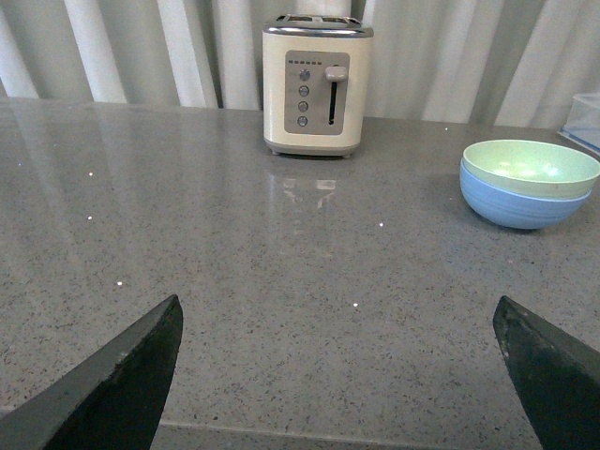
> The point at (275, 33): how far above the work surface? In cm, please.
17.3 cm
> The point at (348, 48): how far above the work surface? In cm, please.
16.0 cm
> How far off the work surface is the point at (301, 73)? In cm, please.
12.7 cm
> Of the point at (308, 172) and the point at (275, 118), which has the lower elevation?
the point at (308, 172)
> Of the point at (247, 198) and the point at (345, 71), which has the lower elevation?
the point at (247, 198)
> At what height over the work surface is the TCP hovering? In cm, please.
14.5 cm
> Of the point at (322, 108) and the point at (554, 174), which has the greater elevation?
the point at (322, 108)
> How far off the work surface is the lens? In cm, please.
21.7 cm
